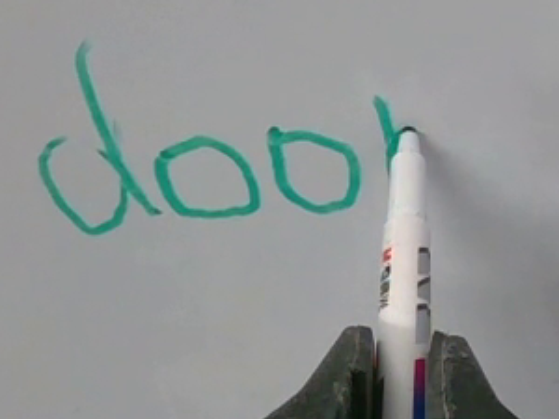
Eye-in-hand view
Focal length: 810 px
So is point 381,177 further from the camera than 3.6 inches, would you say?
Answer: yes
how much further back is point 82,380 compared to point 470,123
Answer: 2.2 inches
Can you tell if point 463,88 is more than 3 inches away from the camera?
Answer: yes
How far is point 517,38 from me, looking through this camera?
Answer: 6.7 inches
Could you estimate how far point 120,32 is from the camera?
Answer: 7.0 inches
